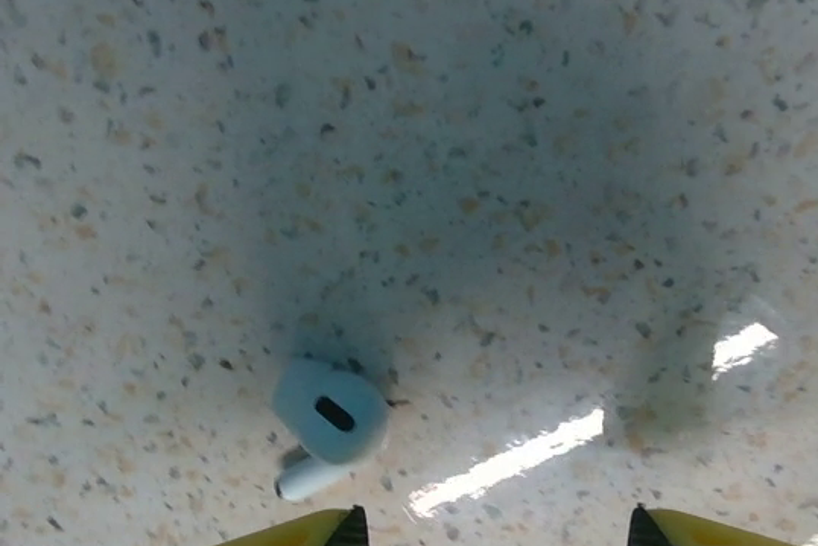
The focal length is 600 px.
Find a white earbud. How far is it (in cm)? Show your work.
Position in the image: (327, 420)
Endpoints: (293, 431), (385, 429)
Size in the image = sqrt((385 - 293)**2 + (431 - 429)**2) = 92 px
Real size ~ 1.5 cm
Depth = focal length * real size / size in the image = 600 * 1.5 / 92 = 9.8 cm
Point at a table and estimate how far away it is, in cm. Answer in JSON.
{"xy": [684, 131], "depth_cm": 8.8}
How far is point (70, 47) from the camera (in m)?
0.091
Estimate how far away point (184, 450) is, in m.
0.116
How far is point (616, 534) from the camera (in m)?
0.115
